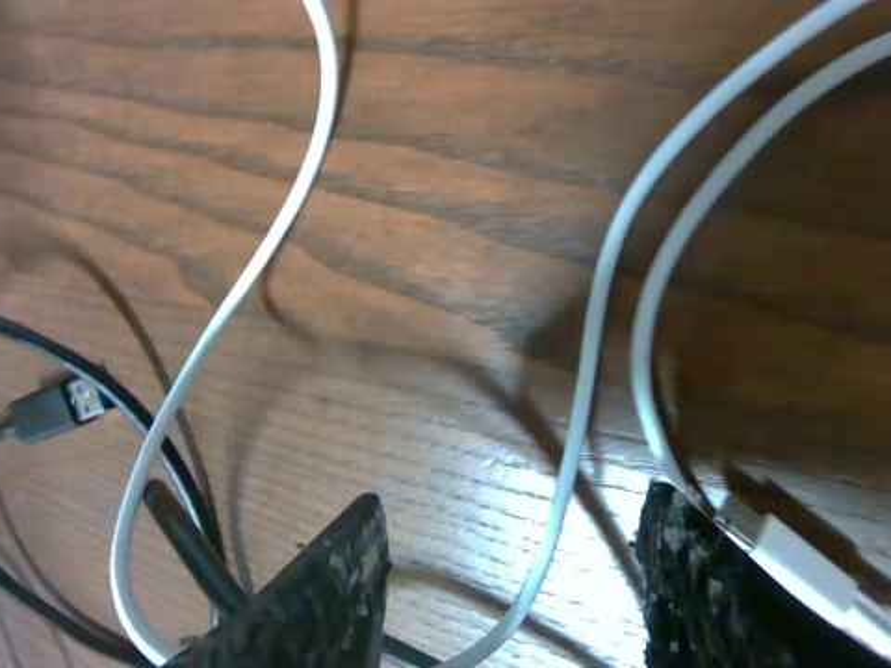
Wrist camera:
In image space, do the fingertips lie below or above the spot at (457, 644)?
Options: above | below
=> above
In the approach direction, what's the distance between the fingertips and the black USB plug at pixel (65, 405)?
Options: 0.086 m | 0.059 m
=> 0.086 m
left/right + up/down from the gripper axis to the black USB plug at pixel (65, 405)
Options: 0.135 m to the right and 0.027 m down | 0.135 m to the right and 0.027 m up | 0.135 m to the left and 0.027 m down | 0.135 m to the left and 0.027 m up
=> 0.135 m to the left and 0.027 m down
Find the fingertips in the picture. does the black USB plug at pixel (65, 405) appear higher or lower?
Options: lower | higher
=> higher
